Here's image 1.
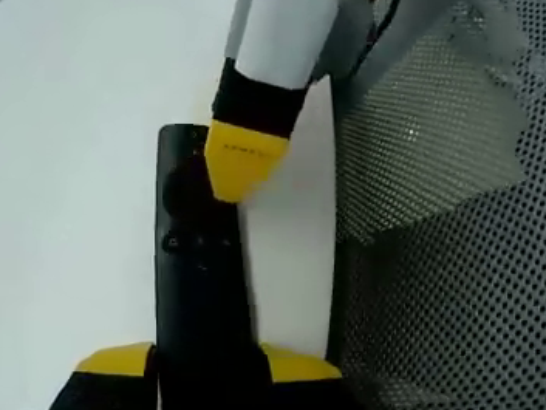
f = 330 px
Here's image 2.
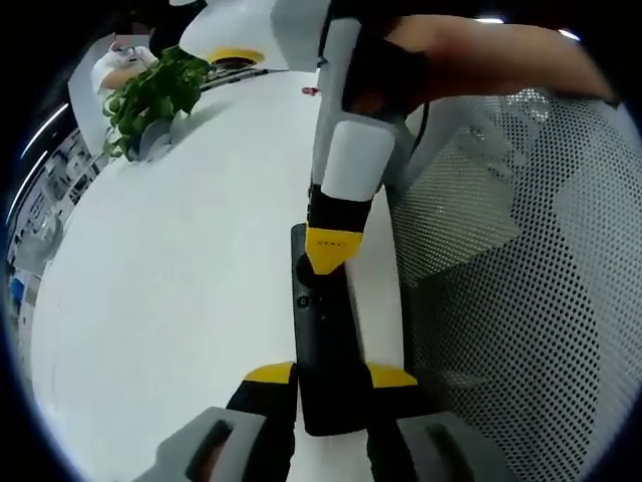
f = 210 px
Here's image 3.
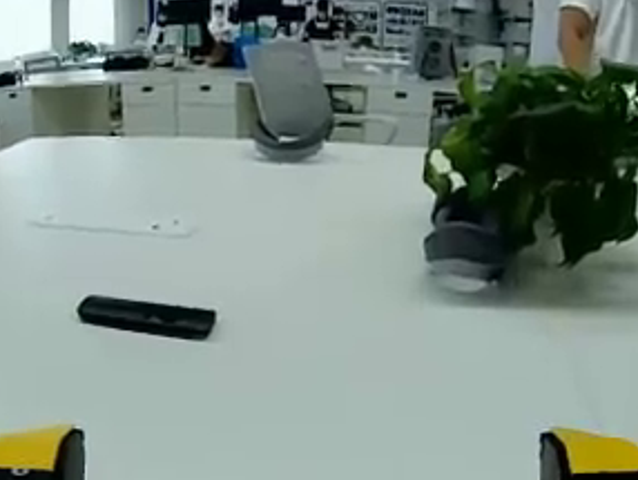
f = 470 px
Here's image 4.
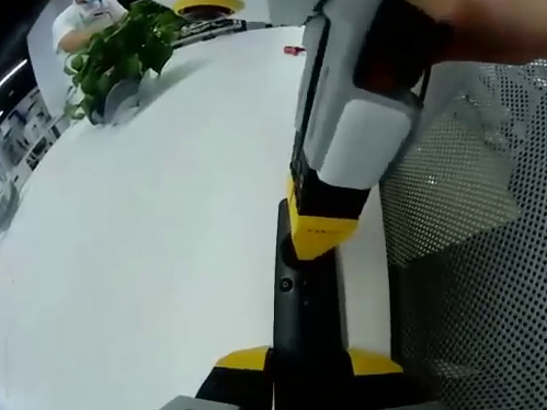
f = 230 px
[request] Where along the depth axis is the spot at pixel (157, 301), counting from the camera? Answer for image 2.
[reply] 14.8 centimetres
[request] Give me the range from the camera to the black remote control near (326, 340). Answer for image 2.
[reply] 11.3 centimetres
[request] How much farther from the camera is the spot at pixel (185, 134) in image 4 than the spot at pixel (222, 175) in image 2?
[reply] 4.9 centimetres
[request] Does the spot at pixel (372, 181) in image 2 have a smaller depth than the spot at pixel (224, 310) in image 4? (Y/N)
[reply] Y
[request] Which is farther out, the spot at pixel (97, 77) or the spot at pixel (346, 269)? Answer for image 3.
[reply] The spot at pixel (97, 77)
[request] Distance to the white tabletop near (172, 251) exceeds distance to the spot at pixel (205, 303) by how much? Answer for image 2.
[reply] 2.9 centimetres
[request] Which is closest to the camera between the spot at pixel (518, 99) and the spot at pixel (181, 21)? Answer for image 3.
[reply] The spot at pixel (518, 99)
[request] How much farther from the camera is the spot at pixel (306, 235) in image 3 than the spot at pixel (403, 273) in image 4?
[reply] 54.0 centimetres
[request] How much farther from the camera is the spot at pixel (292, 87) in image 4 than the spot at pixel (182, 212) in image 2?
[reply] 13.9 centimetres
